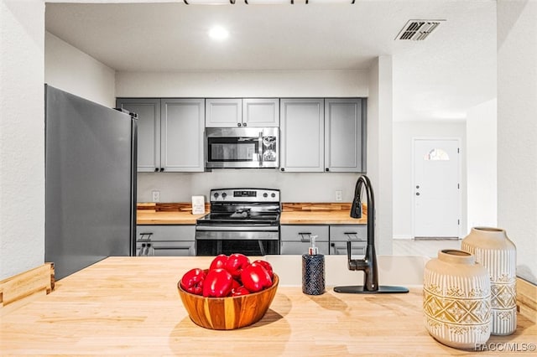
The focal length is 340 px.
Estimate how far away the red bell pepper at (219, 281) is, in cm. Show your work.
Opposite edges: (203, 283), (232, 283)
Real span ≈ 7.8 cm
Span in the image = 232 - 203 = 29 px
Distance from the camera = focal length × real span / span in the image = 340 × 7.8 / 29 = 91.4 cm
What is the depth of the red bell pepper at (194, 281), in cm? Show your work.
Opposite edges: (196, 268), (191, 293)
Real span ≈ 7.3 cm
Span in the image = √((196 - 191)² + (293 - 268)²) = 25 px
Distance from the camera = focal length × real span / span in the image = 340 × 7.3 / 25 = 99.3 cm
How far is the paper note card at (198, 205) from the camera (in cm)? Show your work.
Opposite edges: (198, 195), (198, 214)
Real span ≈ 20.8 cm
Span in the image = 214 - 195 = 19 px
Distance from the camera = focal length × real span / span in the image = 340 × 20.8 / 19 = 372.2 cm
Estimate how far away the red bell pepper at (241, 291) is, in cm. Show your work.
Opposite edges: (231, 294), (249, 292)
Real span ≈ 5.1 cm
Span in the image = √((249 - 231)² + (294 - 292)²) = 18 px
Distance from the camera = focal length × real span / span in the image = 340 × 5.1 / 18 = 96.3 cm
